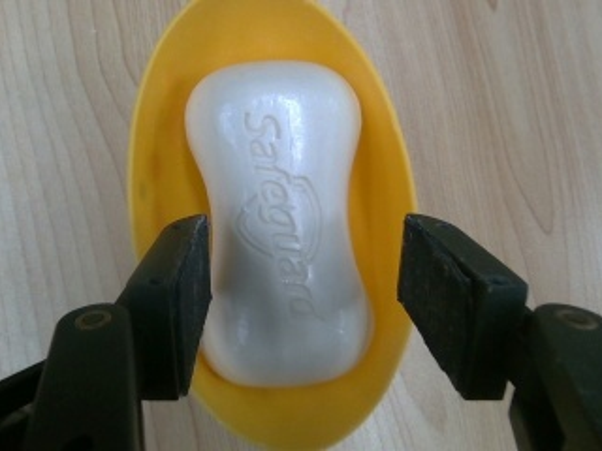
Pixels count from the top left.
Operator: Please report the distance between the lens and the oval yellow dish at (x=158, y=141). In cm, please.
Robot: 10 cm
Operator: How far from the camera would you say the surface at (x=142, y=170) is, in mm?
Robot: 103 mm
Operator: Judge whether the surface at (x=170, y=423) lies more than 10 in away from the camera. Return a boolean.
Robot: false
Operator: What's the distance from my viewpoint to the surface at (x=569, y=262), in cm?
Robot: 18 cm
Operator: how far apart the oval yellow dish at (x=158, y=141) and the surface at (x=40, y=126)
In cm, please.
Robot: 8 cm
